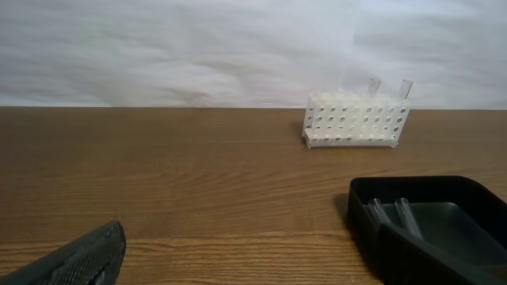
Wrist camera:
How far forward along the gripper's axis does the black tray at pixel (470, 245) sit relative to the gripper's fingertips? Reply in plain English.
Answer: The axial distance from the jaws to the black tray at pixel (470, 245) is 164 millimeters.
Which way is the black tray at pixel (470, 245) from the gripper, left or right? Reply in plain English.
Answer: To center on the black tray at pixel (470, 245), the arm must translate right.
